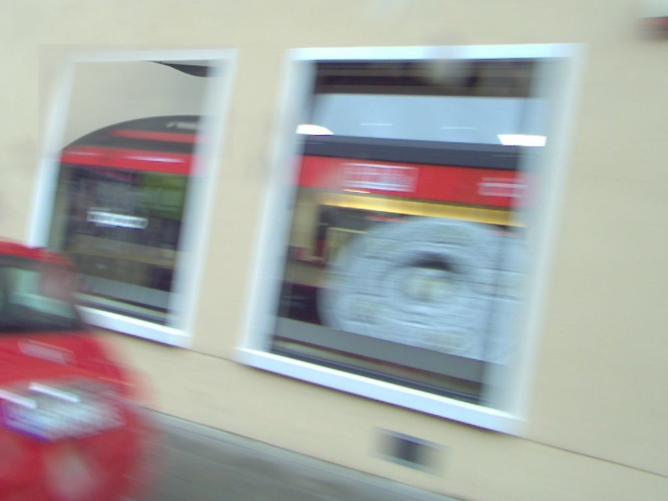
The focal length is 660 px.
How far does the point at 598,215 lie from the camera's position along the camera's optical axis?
4.78 metres

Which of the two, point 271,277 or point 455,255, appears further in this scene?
point 271,277

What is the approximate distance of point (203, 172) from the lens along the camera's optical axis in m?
5.85

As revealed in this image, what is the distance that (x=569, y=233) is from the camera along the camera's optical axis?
482cm

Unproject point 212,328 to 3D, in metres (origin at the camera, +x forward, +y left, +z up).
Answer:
(5.68, 1.07, -0.66)

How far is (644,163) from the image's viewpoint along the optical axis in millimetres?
4703

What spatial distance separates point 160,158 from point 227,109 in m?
0.85

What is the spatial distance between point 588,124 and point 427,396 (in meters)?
2.11

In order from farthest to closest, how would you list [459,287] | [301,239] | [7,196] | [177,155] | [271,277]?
[301,239] → [7,196] → [177,155] → [271,277] → [459,287]

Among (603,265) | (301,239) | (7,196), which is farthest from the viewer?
(301,239)

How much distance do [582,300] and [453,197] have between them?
1.10 metres

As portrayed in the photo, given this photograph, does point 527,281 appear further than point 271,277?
No

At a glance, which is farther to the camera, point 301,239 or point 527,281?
point 301,239

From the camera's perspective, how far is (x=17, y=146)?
675cm

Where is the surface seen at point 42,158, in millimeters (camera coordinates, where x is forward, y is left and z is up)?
(6612, 3090, 950)

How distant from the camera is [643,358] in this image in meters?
4.61

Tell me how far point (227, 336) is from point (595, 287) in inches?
110

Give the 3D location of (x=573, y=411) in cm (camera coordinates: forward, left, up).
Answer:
(468, -154, -102)

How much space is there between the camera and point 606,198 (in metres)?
4.76

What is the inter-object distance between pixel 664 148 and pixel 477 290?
1.43 m

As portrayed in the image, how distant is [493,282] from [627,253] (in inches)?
33.2

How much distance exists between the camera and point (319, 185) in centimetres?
551

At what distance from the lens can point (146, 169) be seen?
6.14m
